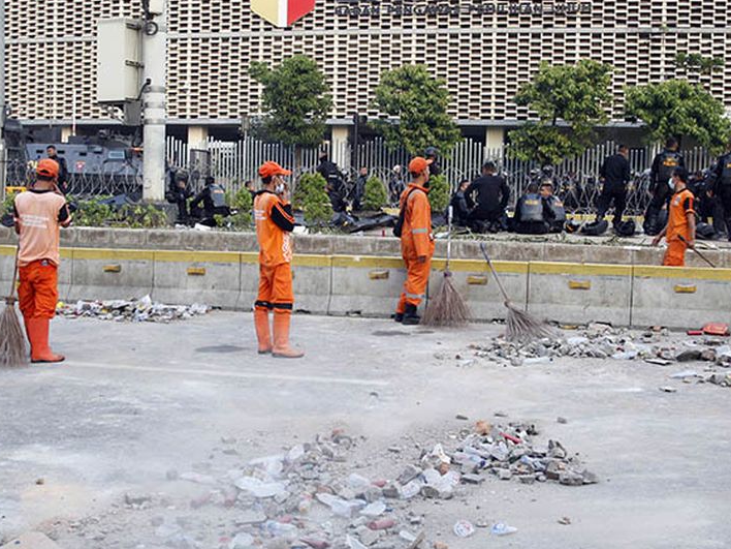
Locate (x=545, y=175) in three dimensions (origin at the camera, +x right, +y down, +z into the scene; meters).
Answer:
(3.92, -2.15, 27.78)

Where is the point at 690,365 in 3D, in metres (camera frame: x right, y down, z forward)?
(2.99, 0.84, 11.76)

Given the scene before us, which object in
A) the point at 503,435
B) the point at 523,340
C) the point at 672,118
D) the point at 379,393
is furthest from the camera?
the point at 672,118

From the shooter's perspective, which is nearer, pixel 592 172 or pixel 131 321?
pixel 131 321

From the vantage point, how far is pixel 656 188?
21901mm

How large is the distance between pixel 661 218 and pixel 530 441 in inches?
589

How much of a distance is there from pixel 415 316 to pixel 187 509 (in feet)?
26.1

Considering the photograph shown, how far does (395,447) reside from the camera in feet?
27.2

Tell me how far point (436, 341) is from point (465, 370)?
1.86 m

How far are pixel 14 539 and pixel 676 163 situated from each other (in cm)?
1675

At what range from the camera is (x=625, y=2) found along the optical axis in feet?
126

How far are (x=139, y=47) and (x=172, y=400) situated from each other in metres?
9.86

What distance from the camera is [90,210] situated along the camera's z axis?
19269mm

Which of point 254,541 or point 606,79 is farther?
point 606,79

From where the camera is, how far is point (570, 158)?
35.3 m

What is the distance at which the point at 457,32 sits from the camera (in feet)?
129

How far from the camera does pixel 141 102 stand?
18043mm

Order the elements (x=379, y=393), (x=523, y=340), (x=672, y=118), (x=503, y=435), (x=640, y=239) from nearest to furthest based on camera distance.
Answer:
(x=503, y=435)
(x=379, y=393)
(x=523, y=340)
(x=640, y=239)
(x=672, y=118)

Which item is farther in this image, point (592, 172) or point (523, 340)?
point (592, 172)

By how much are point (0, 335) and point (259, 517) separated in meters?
5.08

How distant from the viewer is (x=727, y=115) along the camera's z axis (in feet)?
118

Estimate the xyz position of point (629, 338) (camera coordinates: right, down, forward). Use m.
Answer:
(2.74, 0.67, 13.26)

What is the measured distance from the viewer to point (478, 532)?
6.52 meters
